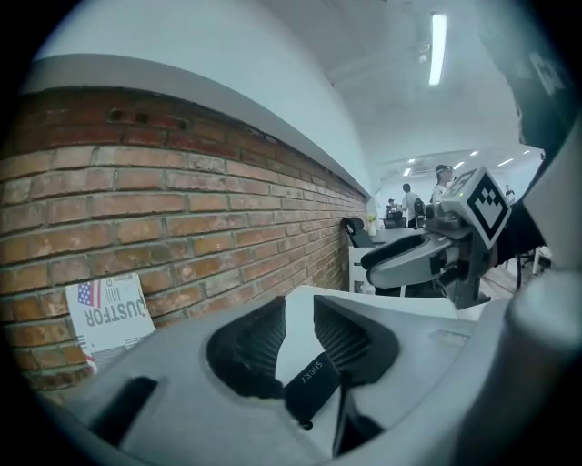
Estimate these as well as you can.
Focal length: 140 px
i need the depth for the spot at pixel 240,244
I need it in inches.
16.4 in

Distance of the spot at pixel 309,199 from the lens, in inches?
30.7 in

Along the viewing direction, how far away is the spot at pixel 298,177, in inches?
27.8 in

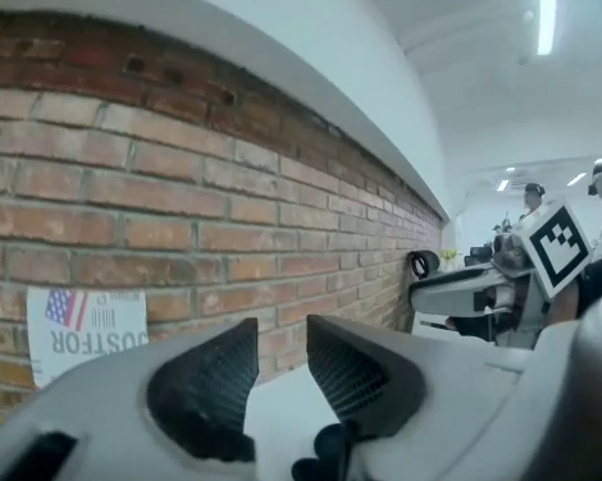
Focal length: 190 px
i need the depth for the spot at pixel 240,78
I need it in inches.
13.3 in

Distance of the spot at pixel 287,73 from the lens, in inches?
12.7 in

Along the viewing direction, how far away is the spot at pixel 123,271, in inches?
8.6 in

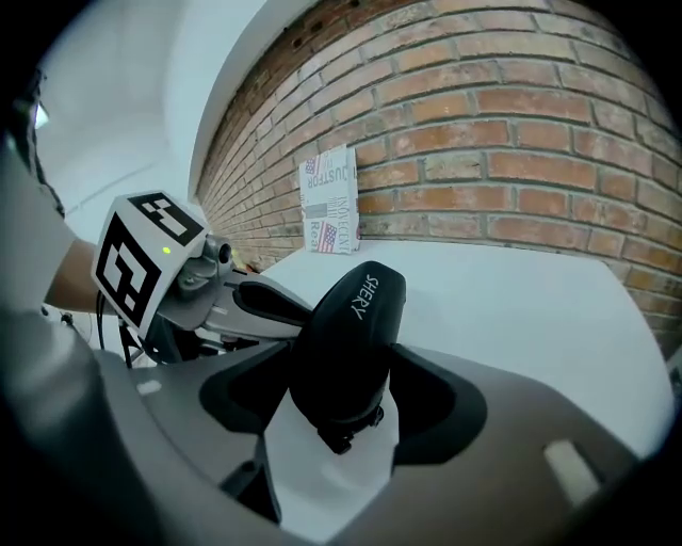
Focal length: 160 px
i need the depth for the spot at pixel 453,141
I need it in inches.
8.4 in

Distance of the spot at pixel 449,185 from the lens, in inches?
10.3 in

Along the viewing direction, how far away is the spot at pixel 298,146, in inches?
16.4 in

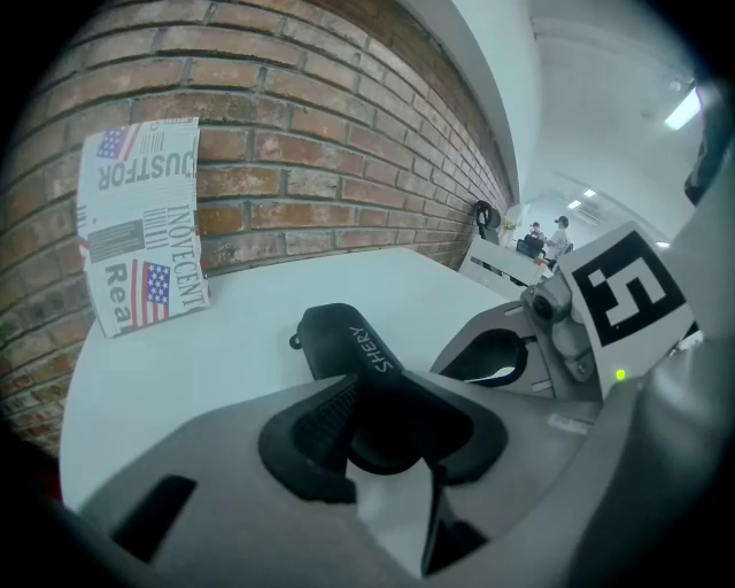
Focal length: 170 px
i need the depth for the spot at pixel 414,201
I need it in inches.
21.1 in

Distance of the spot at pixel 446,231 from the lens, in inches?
32.4 in

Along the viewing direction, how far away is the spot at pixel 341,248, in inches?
17.0 in

